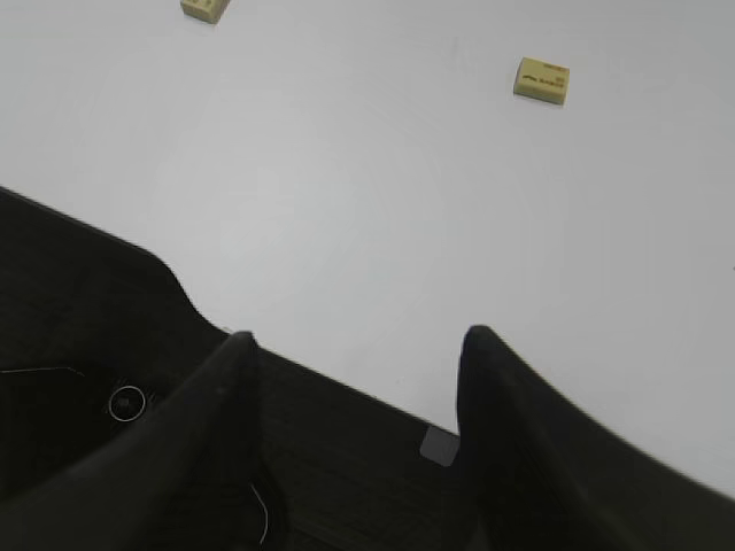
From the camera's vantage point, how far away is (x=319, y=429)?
97.1 centimetres

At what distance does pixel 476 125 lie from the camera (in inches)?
14.22

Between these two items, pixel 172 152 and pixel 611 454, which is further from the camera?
pixel 172 152

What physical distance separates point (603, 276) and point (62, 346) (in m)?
0.939

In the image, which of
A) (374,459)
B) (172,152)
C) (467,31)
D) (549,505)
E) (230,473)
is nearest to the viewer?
(549,505)

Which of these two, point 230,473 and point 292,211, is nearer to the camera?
point 230,473

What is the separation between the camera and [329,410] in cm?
98.0

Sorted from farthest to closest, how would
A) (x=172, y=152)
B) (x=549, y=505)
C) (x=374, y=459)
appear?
(x=374, y=459)
(x=172, y=152)
(x=549, y=505)

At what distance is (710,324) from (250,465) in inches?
12.29

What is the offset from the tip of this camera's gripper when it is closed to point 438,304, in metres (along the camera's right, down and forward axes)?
(0.040, 0.004, 0.202)

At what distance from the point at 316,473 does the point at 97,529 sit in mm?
958

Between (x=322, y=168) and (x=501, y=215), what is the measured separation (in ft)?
0.371

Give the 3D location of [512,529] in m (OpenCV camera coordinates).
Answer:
(0.022, 0.043, 0.089)

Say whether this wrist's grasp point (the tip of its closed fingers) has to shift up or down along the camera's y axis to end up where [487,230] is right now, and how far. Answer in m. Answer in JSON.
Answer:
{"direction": "up", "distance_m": 0.040}

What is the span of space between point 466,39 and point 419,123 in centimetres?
7.3

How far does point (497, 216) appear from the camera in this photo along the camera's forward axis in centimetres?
34.2

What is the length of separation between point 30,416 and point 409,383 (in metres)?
0.667

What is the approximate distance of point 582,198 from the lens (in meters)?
0.350

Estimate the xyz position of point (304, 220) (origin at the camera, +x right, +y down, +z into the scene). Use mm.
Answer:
(-39, -20, 334)

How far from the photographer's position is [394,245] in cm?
33.3

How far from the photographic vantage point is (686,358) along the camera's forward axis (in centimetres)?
32.3

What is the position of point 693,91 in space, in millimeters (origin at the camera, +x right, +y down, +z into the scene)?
(216, -109, 379)

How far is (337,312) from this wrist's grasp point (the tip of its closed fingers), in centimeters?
19.8

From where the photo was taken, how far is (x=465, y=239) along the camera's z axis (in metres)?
0.337

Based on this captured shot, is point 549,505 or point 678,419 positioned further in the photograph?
point 678,419

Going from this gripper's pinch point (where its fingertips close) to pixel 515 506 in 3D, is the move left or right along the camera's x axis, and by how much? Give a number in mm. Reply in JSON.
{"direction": "right", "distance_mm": 23}

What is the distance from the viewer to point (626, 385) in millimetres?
316
